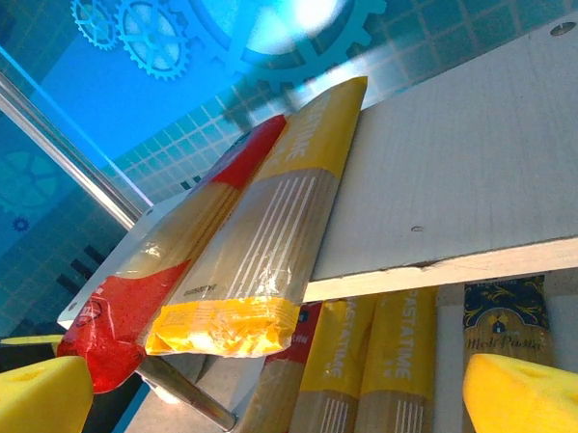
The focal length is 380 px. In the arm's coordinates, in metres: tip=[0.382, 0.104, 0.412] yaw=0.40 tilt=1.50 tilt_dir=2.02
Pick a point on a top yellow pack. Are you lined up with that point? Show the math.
Top yellow pack: at (269, 250)
Spot straight below the gripper: below the picture
Error right in the picture ≈ -0.020 m
Error up in the picture ≈ 0.107 m
Picture right, in the arm's axes = (cos(yaw), sin(yaw)) = (cos(0.40), sin(0.40)) = (0.921, 0.389)
Picture up, in the arm's axes = (-sin(yaw), cos(yaw)) = (-0.389, 0.921)
Move = error right × picture right + error up × picture up = -0.020 × (0.921, 0.389) + 0.107 × (-0.389, 0.921) = (-0.060, 0.091) m
New position = tip + move = (0.382, 0.104) + (-0.060, 0.091) = (0.322, 0.195) m
Distance to move = √((-0.060)² + 0.091²) = 0.109 m
Lined up (within 0.02 m)? 0.109 ≥ 0.02, so no
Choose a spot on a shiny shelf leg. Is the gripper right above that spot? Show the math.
Shiny shelf leg: at (182, 390)
Spot straight below the gripper: below the picture
Error right in the picture ≈ -0.291 m
Error up in the picture ≈ 0.253 m
Picture right, in the arm's axes = (cos(yaw), sin(yaw)) = (cos(0.40), sin(0.40)) = (0.921, 0.389)
Picture up, in the arm's axes = (-sin(yaw), cos(yaw)) = (-0.389, 0.921)
Move = error right × picture right + error up × picture up = -0.291 × (0.921, 0.389) + 0.253 × (-0.389, 0.921) = (-0.366, 0.120) m
New position = tip + move = (0.382, 0.104) + (-0.366, 0.120) = (0.016, 0.224) m
Distance to move = √((-0.366)² + 0.120²) = 0.385 m
Lined up (within 0.02 m)? 0.385 ≥ 0.02, so no
